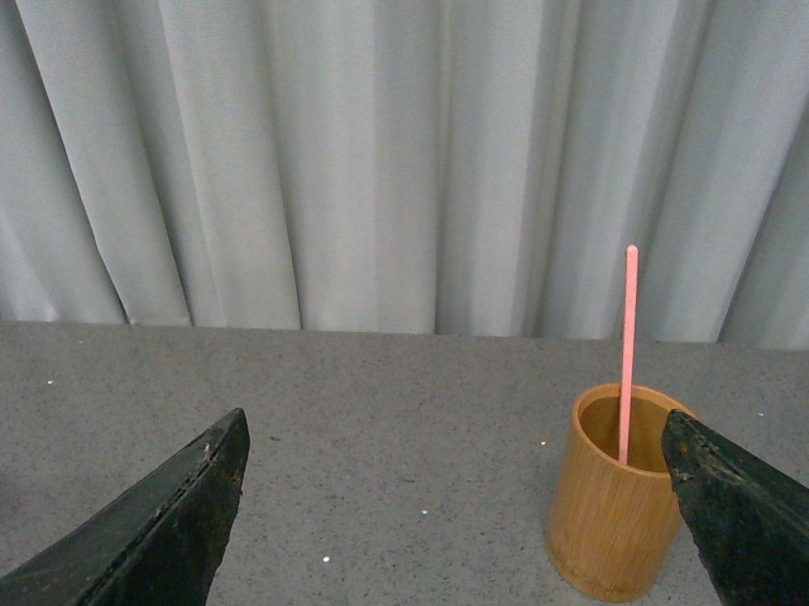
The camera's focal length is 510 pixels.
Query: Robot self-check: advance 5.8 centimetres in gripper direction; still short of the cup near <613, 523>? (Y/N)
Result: Y.
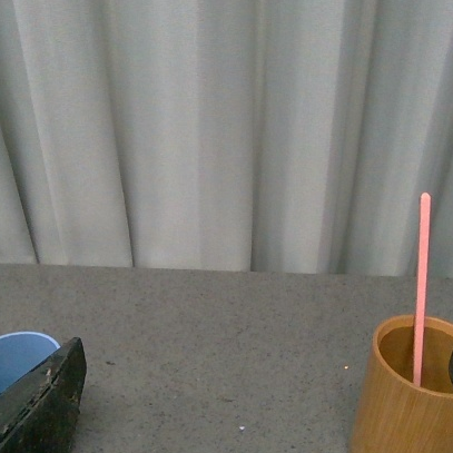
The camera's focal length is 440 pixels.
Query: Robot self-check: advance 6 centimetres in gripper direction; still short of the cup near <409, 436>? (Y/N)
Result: Y.
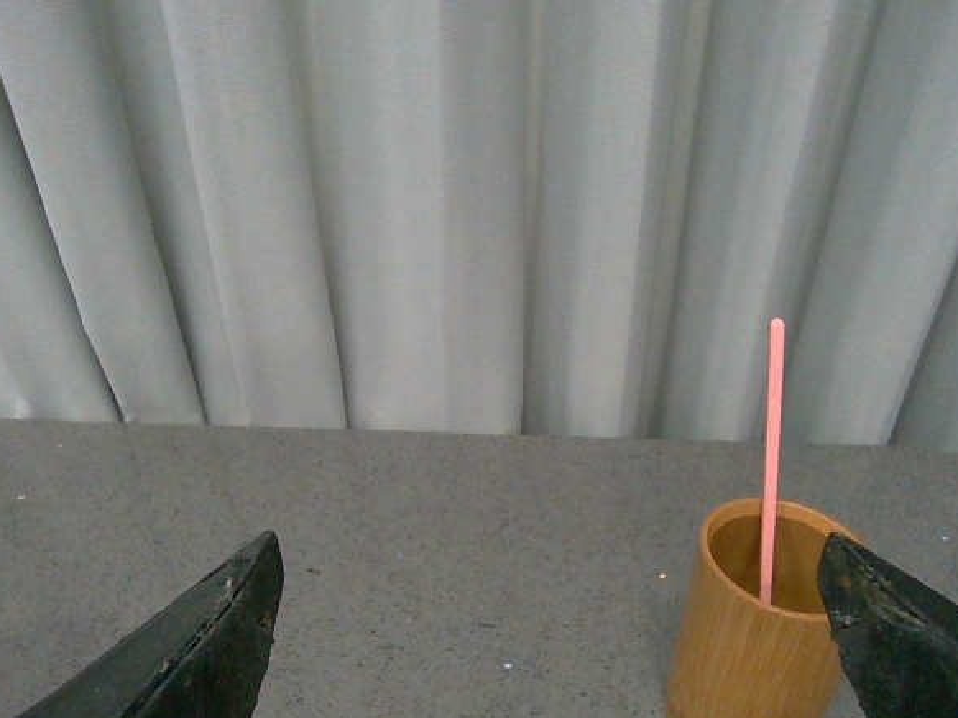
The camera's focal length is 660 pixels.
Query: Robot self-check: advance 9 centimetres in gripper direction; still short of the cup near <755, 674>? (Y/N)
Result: Y.
